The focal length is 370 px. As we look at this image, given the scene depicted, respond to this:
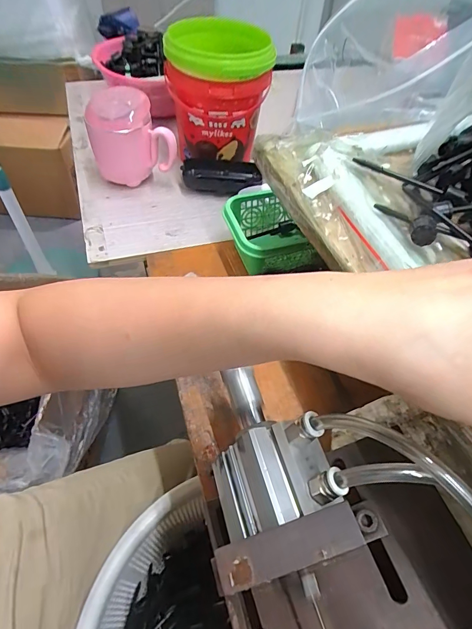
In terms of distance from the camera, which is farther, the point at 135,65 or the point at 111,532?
the point at 135,65

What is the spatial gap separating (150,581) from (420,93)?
2.075ft

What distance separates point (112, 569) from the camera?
0.39m

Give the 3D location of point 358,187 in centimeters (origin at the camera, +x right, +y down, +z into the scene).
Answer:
(9.0, -9.4, 27.4)

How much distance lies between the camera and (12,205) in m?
1.04

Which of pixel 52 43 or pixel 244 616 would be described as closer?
pixel 244 616

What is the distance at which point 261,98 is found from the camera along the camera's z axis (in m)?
0.47

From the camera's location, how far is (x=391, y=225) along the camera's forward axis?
0.25 m

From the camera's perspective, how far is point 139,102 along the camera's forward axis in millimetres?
429

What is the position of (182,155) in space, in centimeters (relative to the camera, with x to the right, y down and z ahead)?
(-7.6, -22.6, 52.9)

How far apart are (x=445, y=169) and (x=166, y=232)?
29.8 centimetres

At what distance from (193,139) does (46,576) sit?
518mm

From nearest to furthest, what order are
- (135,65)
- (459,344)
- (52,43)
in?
(459,344), (135,65), (52,43)

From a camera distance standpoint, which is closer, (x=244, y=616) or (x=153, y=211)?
(x=244, y=616)

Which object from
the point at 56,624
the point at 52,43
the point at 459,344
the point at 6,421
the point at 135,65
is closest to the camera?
the point at 459,344

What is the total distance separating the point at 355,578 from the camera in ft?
0.72

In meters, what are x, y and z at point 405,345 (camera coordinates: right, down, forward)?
(0.058, 0.011, 0.128)

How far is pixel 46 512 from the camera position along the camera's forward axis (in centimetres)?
39.1

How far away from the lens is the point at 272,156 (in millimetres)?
328

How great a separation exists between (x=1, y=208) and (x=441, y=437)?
166.5 cm

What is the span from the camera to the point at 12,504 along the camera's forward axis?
39.9cm

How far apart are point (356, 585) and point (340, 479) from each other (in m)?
0.08

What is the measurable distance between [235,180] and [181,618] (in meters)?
0.55
